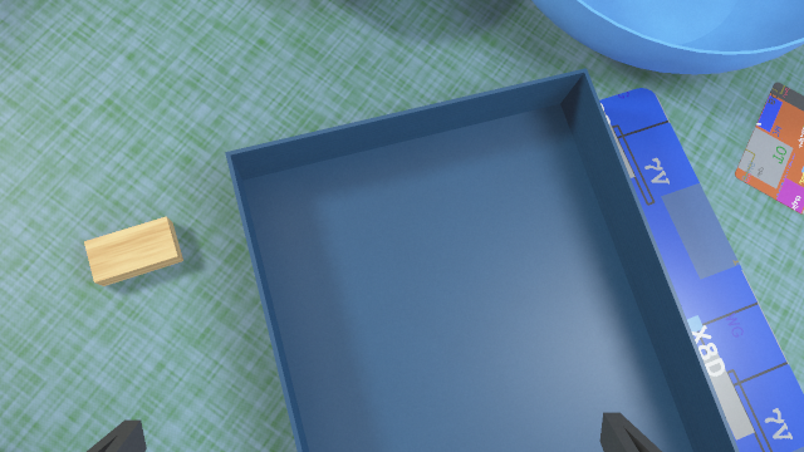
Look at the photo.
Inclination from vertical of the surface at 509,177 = 90°
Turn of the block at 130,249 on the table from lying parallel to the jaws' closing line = 19°
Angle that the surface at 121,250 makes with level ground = 0°
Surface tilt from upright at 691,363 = 0°
